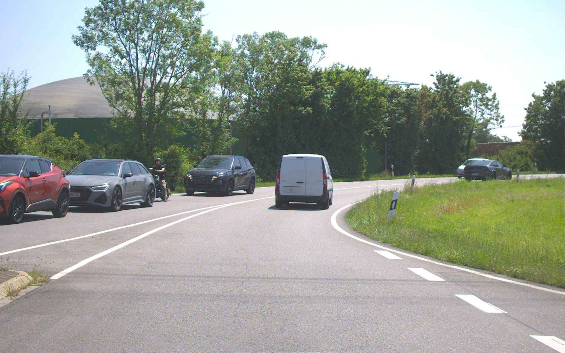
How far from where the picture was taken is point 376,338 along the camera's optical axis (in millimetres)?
8975

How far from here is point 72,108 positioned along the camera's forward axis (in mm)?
71604

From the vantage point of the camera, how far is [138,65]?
45866 millimetres

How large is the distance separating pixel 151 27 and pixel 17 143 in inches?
528

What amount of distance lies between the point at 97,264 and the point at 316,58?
167 ft

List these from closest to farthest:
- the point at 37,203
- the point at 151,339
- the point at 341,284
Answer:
the point at 151,339
the point at 341,284
the point at 37,203

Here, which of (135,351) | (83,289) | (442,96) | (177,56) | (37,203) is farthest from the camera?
(442,96)

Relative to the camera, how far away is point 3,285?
11373 millimetres

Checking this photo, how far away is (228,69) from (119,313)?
38361mm

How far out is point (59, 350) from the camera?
812 centimetres

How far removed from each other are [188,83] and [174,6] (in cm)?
509

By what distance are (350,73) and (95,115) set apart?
18.9 metres

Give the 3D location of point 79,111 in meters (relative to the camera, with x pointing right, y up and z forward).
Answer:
(-14.24, 4.29, 71.36)

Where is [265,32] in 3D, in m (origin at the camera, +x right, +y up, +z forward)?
(-0.87, 8.10, 58.60)

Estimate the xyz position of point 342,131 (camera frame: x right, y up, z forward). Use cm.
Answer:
(405, 271, 6571)

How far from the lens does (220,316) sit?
399 inches

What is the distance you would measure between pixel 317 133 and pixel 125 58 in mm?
17594

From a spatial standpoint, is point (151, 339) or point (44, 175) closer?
point (151, 339)

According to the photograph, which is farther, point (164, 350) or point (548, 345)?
point (548, 345)

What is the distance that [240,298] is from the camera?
1139 cm

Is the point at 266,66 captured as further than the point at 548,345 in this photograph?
Yes

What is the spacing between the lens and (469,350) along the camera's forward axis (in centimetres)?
852

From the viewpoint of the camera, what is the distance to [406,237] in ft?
64.0
